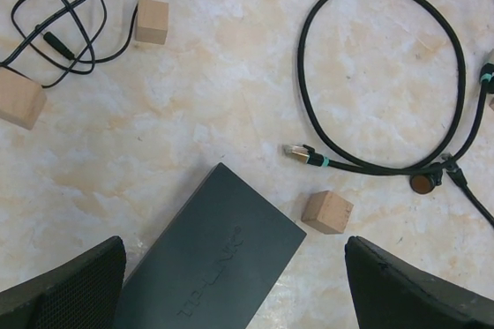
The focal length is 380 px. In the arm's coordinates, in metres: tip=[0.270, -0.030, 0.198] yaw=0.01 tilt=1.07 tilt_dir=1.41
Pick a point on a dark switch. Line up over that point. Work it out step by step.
Dark switch: pixel (207, 278)
Where the gripper would land: (175, 255)
Gap right in the picture ≈ 0.027 m
Gap up in the picture ≈ -0.017 m
Picture right, in the arm's axes = (cos(yaw), sin(yaw)) = (cos(0.01), sin(0.01)) = (1.000, 0.010)
Picture up, in the arm's axes = (-sin(yaw), cos(yaw)) = (-0.010, 1.000)
Move = gap right * picture right + gap up * picture up = 0.027 * (1.000, 0.010) + (-0.017) * (-0.010, 1.000) = (0.027, -0.017) m
New position = tip + move = (0.270, -0.030) + (0.027, -0.017) = (0.297, -0.047) m
Length of the move = sqrt(0.027^2 + (-0.017)^2) = 0.032 m
Lined up before moving (within 0.02 m)? 0.032 >= 0.02, so no
